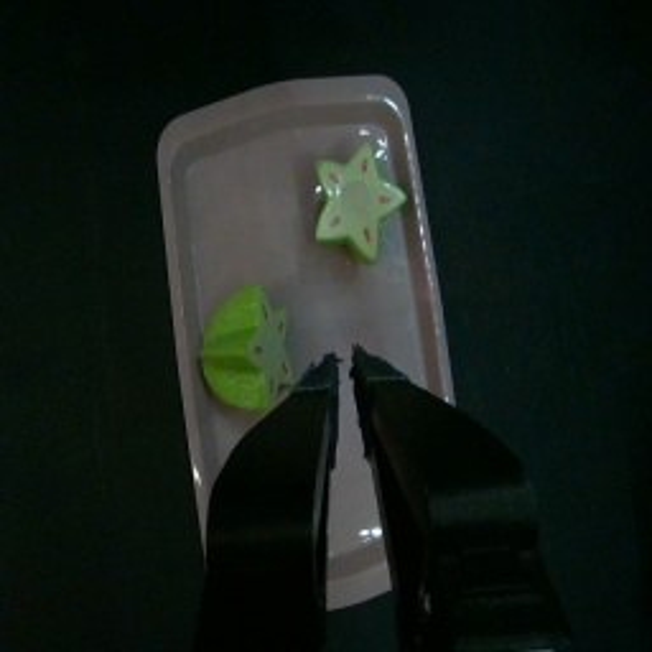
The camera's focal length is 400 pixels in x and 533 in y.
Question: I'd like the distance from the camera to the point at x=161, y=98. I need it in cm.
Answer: 23.7

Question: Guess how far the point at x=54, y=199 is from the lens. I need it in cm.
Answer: 22.9

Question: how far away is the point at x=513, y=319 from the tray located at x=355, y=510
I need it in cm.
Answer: 12.5

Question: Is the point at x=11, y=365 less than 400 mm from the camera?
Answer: Yep

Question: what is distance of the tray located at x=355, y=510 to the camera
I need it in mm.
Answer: 223

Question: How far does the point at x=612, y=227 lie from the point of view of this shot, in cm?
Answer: 24.5

